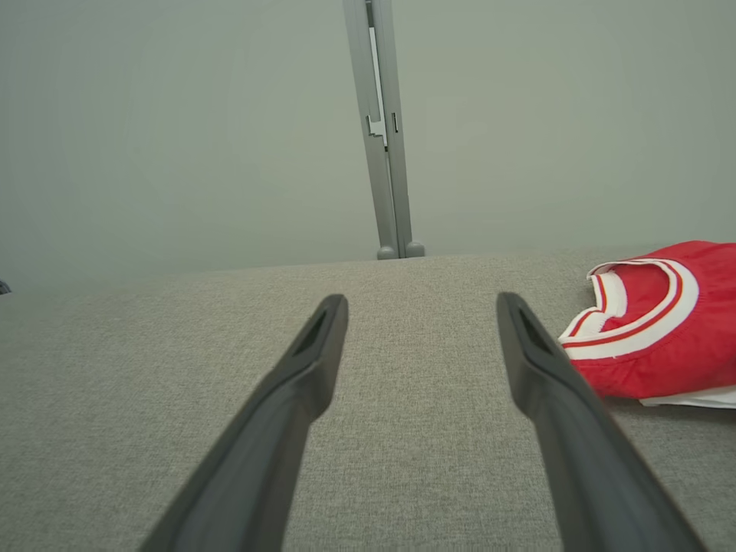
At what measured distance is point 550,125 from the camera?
2.010 ft

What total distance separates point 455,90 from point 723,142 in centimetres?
45.7

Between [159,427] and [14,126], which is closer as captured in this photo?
[159,427]

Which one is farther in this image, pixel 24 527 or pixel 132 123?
pixel 132 123

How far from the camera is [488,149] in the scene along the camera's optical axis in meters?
0.644

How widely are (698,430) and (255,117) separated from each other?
0.697 meters

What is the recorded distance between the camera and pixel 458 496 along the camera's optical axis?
0.593ft

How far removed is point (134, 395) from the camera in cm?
28.8

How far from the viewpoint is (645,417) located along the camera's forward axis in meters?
0.203

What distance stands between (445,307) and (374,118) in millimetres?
427

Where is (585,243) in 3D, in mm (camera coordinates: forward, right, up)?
(685, 415, 64)

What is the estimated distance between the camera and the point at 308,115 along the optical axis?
65.2cm

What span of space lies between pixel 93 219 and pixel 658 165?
3.417 ft

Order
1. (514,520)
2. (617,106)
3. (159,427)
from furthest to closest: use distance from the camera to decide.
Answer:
(617,106)
(159,427)
(514,520)

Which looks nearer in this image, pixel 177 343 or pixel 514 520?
pixel 514 520

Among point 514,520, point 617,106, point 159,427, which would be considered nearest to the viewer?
point 514,520

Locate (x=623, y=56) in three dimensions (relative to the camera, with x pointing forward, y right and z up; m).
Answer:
(0.552, 0.390, 0.338)

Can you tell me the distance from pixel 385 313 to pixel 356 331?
0.110ft

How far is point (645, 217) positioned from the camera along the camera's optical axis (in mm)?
646

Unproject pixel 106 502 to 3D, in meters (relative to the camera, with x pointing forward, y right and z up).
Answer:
(0.205, -0.141, -0.122)

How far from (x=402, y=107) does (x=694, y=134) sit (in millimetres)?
484

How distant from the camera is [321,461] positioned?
0.695 ft

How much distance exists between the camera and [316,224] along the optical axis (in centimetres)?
73.7
